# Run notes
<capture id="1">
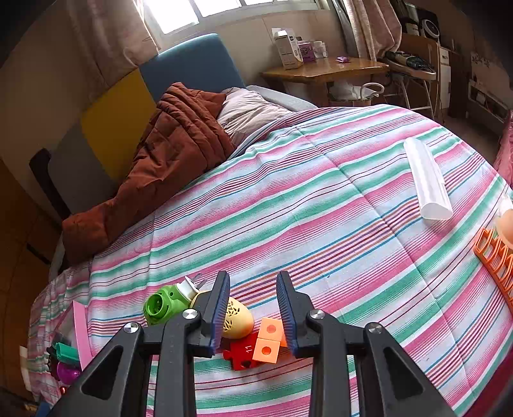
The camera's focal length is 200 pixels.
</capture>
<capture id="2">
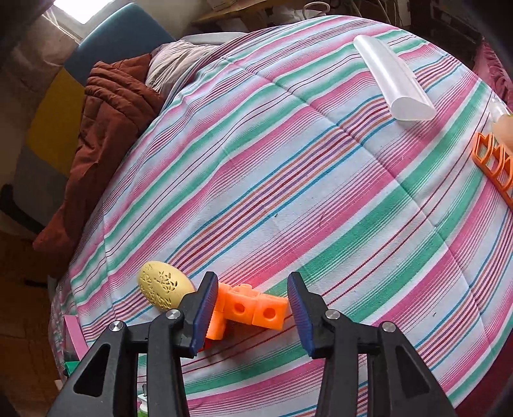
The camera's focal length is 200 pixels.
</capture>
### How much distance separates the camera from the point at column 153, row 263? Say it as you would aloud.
Seventeen centimetres.

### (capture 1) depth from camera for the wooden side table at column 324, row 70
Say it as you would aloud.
Fifty-eight centimetres.

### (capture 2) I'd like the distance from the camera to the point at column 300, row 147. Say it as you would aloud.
Sixteen centimetres.

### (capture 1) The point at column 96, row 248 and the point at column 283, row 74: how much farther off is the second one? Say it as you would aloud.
Thirty-five centimetres.

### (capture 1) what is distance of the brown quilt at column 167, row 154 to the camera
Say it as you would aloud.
Thirty-seven centimetres.

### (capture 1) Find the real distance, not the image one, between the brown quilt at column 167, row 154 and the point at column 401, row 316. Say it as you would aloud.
Forty-six centimetres.

